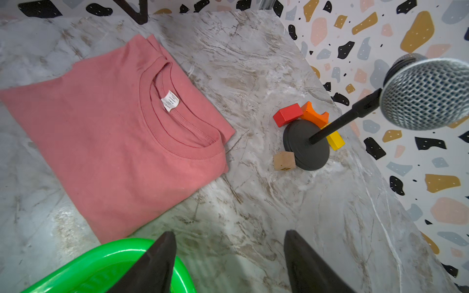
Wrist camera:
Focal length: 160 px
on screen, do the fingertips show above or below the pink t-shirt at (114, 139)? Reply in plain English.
In the photo, the fingertips are below the pink t-shirt at (114, 139).
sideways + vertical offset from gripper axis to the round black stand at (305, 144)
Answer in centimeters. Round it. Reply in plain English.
To line the gripper up with the round black stand at (305, 144) in its own frame, it should move 16 centimeters right and 7 centimeters down.
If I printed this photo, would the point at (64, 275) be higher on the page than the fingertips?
No.
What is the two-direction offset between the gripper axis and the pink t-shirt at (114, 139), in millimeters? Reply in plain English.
The in-plane displacement from the gripper axis to the pink t-shirt at (114, 139) amounts to 190 millimeters left and 22 millimeters down.
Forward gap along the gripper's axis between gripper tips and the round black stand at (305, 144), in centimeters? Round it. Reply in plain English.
In the gripper's forward direction, the gap from the tips to the round black stand at (305, 144) measures 25 centimeters.
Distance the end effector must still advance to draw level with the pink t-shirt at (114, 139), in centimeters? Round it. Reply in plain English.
The gripper's remaining advance to be level with the pink t-shirt at (114, 139) is 18 centimeters.
